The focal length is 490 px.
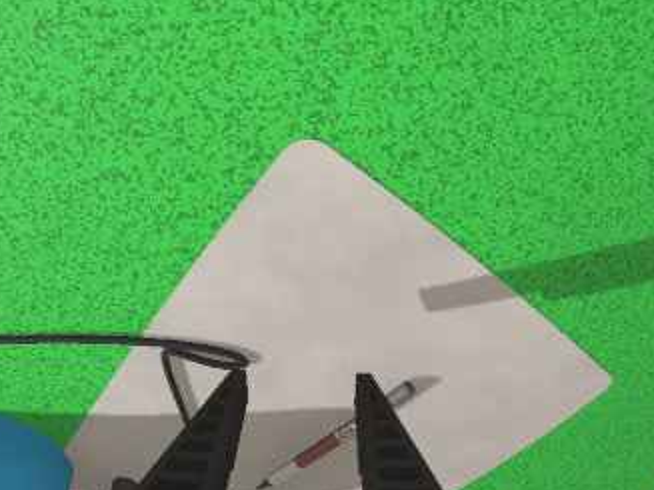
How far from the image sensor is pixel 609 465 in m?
0.333

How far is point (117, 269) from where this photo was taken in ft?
0.571

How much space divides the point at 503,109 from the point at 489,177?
2.6cm

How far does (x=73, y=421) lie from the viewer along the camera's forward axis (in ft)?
0.734

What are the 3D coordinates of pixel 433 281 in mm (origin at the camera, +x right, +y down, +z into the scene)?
(43, 14, 193)

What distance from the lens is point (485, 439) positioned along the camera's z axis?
27.0cm

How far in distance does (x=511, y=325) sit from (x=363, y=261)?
8.4cm

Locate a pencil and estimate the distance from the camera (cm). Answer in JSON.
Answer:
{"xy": [331, 441], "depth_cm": 24.1}

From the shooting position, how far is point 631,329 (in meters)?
0.231

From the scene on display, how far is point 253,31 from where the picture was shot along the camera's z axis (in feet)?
0.437

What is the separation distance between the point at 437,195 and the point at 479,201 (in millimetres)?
17

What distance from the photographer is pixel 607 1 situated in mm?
134

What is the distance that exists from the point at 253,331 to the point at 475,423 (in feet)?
0.481

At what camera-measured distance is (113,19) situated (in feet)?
0.409

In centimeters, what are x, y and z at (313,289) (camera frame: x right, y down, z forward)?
(-0.5, 1.7, 18.9)
